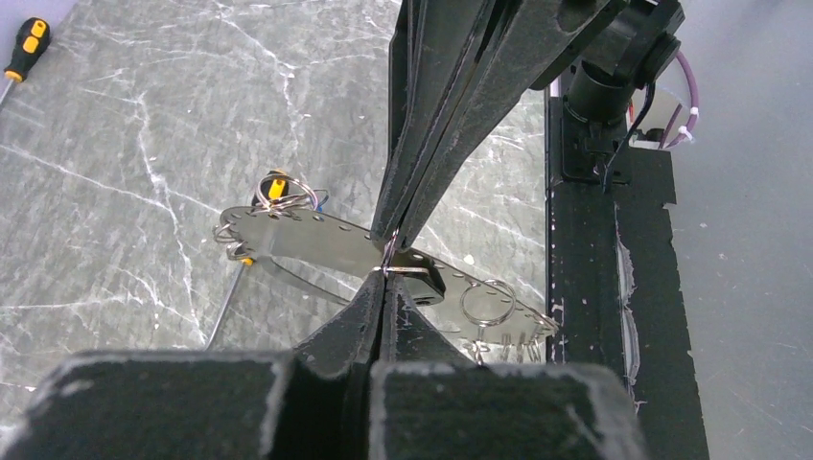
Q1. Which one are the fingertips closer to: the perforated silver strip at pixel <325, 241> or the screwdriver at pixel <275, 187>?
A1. perforated silver strip

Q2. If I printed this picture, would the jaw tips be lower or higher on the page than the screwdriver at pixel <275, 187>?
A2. lower

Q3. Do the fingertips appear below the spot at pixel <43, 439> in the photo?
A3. no

